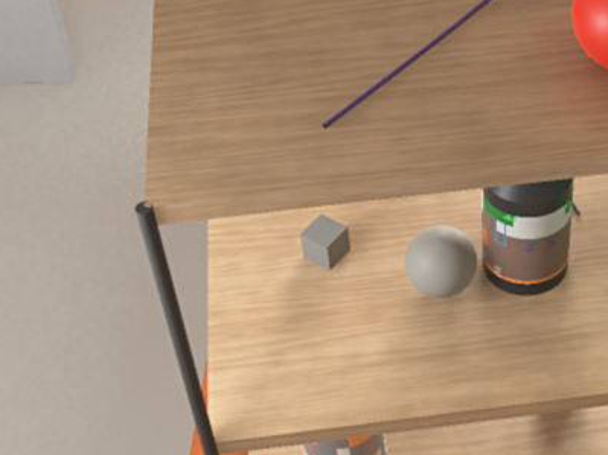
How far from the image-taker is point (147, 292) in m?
2.23

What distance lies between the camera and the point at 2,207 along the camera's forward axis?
2416 millimetres

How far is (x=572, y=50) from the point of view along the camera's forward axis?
2.642ft

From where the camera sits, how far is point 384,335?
0.97 m
